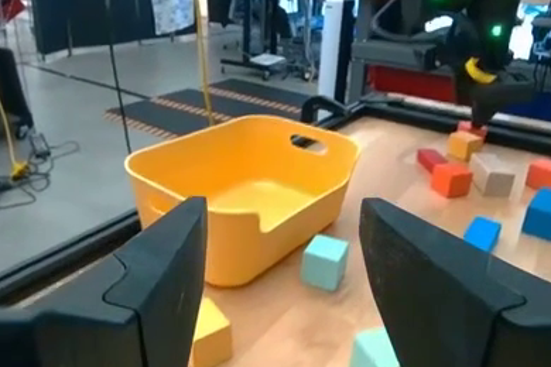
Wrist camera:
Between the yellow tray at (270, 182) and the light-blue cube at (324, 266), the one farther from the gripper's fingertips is the yellow tray.
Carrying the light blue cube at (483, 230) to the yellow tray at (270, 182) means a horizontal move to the left in the frame.
